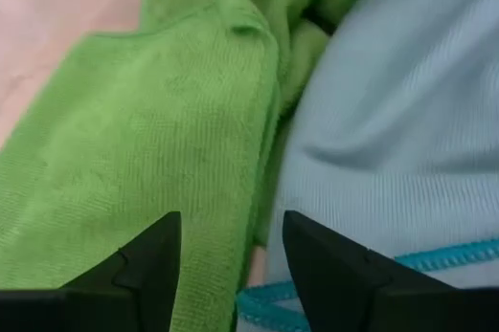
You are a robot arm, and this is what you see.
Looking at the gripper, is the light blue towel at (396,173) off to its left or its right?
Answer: It's right for the light blue towel at (396,173).
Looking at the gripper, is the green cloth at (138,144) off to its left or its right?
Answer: It's left for the green cloth at (138,144).
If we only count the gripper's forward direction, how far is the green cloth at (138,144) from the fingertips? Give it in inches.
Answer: Roughly 1.4 inches.
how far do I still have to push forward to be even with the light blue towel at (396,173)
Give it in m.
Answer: About 0.008 meters along the axis.
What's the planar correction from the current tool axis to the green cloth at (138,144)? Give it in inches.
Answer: Go 1.6 inches to the left and 0.8 inches up.
